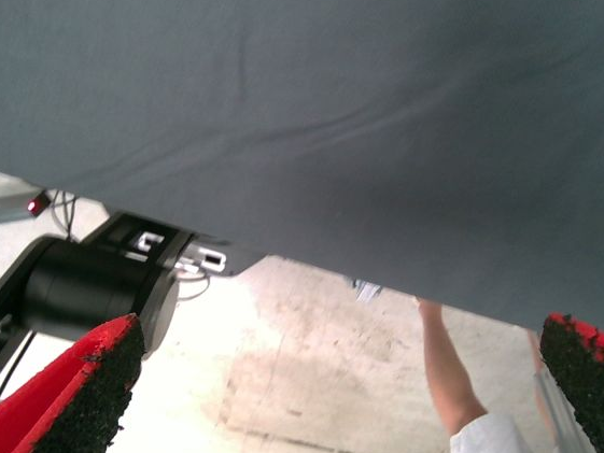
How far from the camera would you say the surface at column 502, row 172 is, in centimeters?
18
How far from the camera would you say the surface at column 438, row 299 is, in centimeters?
24
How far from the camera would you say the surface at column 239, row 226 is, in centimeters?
22
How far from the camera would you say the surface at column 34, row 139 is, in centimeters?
20
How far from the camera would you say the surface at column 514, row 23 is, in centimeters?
15
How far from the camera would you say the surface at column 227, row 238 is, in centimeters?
23
